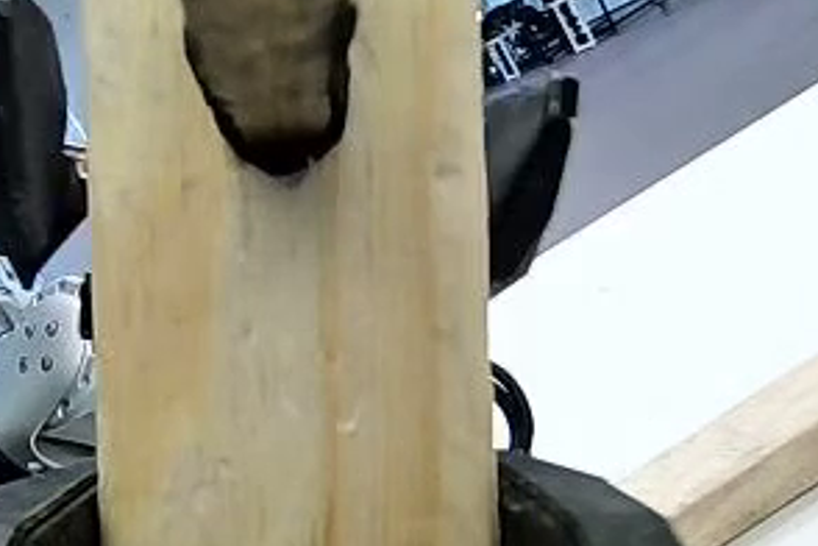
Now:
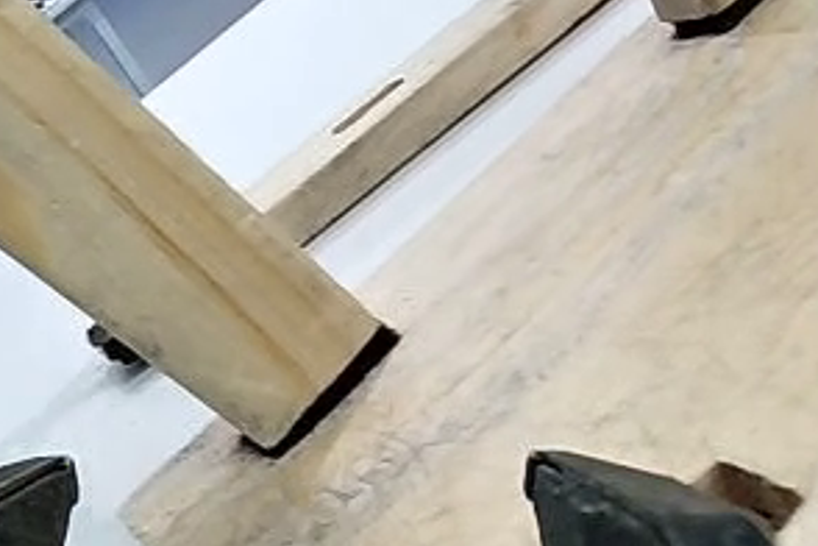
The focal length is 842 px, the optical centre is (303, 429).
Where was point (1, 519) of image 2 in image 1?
on the gripper
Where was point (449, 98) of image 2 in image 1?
out of view
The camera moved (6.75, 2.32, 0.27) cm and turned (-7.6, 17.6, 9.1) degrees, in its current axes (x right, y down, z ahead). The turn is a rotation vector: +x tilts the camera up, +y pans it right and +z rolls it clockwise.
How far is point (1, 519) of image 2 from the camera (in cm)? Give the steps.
Match in image 1: it moves with the camera, so can't triangulate
Estimated depth: about 8.1 cm
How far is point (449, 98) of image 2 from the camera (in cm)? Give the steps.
Match in image 1: out of view, so can't triangulate
Estimated depth: about 29.8 cm
